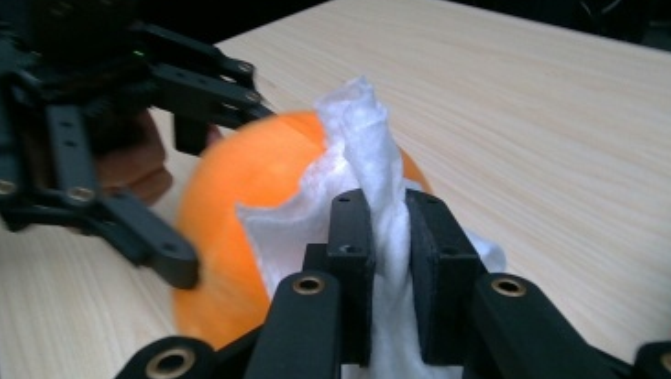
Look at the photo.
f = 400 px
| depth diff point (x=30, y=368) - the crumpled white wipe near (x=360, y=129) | 10 cm |
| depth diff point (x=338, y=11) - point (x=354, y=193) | 49 cm |
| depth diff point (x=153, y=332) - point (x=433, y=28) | -28 cm |
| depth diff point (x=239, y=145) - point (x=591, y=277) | -9 cm |
